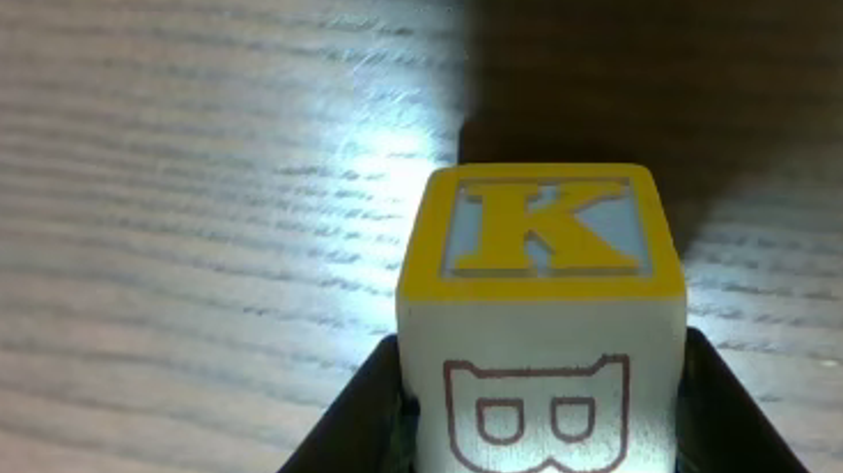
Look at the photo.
up or down in the cam view to aim at the block
=> In image space, the end effector points at the block after moving up.
